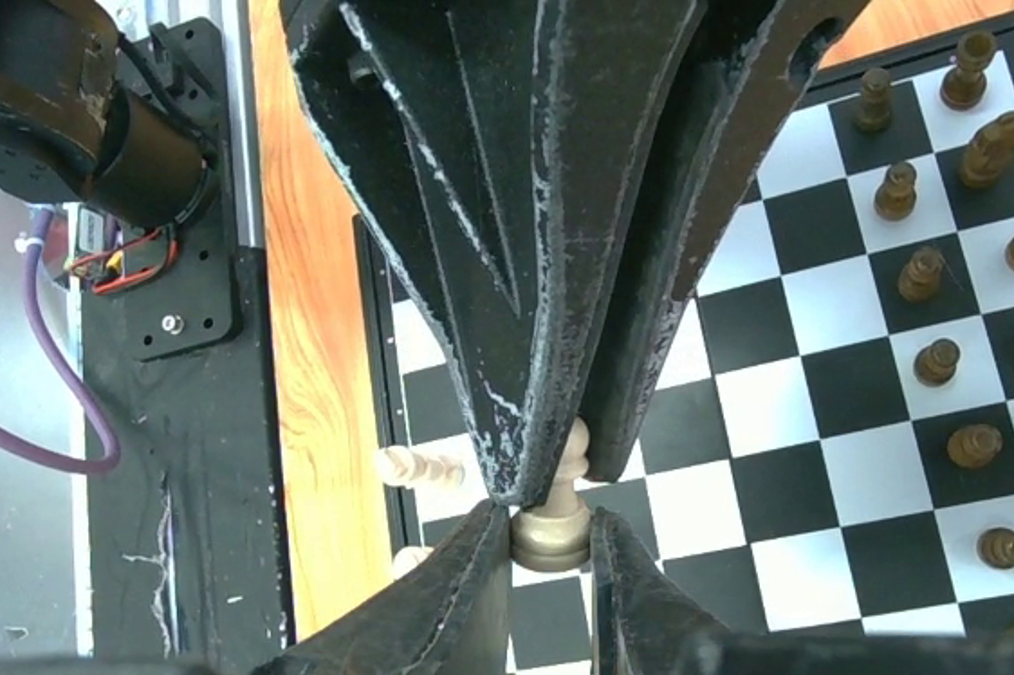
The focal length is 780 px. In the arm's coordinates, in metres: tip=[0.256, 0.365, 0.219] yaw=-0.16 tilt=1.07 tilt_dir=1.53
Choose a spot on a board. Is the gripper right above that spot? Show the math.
Board: pixel (794, 497)
Going straight down, the gripper lands at: (551, 522)
Gap right in the image ≈ 0.052 m
Gap up in the image ≈ 0.019 m
Image right, in the arm's axes = (cos(yaw), sin(yaw)) = (cos(-0.16), sin(-0.16)) = (0.987, -0.159)
Image up, in the arm's axes = (-sin(yaw), cos(yaw)) = (0.159, 0.987)
Move = gap right × image right + gap up × image up = 0.052 × (0.987, -0.159) + 0.019 × (0.159, 0.987) = (0.054, 0.010) m
Goal = tip + move = (0.256, 0.365) + (0.054, 0.010) = (0.310, 0.375) m
Distance to move = √(0.054² + 0.010²) = 0.055 m
Lined up (within 0.02 m)? 0.055 ≥ 0.02, so no
